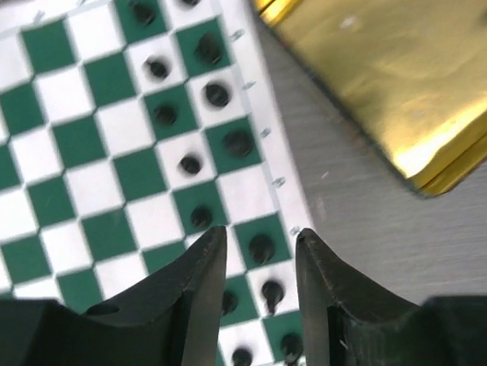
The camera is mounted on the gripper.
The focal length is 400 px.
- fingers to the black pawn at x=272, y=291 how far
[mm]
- 157 millimeters
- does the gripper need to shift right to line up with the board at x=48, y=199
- no
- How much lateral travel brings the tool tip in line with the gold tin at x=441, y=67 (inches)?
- right: 4.9 inches
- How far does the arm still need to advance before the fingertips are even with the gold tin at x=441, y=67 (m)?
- 0.159 meters
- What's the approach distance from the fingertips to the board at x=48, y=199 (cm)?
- 10.8 centimeters
